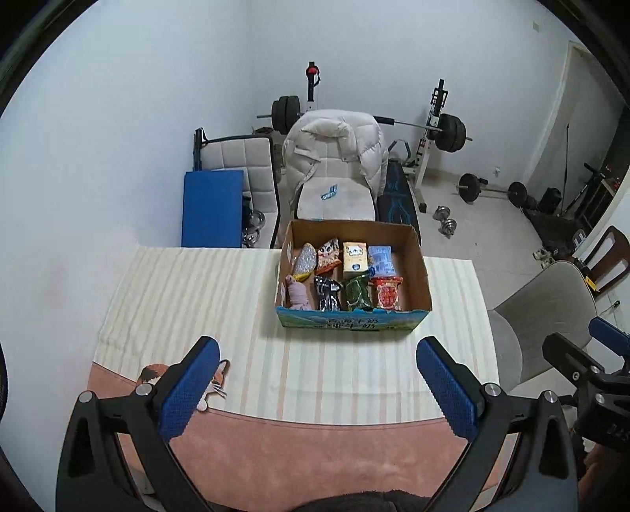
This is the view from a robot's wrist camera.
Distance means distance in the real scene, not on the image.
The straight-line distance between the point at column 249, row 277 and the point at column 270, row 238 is 50.3 cm.
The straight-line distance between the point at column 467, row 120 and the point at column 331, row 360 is 229.8 cm.
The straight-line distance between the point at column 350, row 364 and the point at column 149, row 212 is 85.9 cm.
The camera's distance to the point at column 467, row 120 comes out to 157.4 cm.
